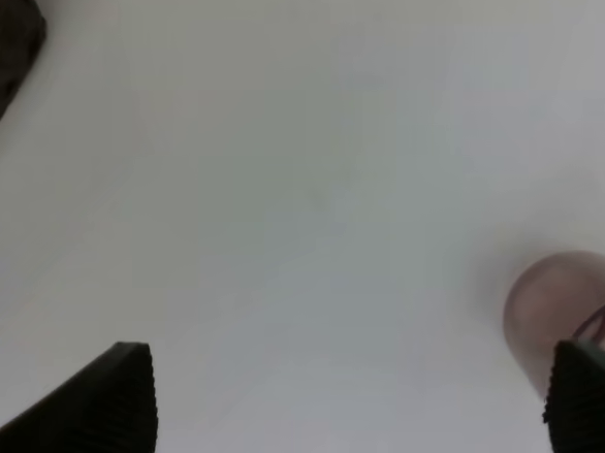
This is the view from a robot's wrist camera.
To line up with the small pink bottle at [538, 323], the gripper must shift right.
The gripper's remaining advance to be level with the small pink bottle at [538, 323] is 136 mm.
